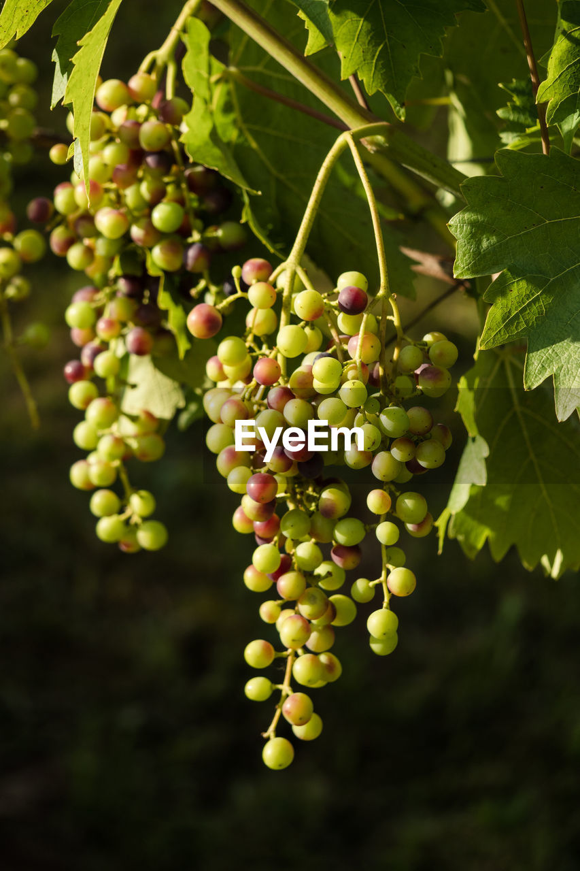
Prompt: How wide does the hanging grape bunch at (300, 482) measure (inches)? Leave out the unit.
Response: 3.7

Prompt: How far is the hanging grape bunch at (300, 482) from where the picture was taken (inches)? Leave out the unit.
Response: 21.7

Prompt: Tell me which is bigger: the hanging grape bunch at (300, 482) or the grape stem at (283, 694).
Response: hanging grape bunch

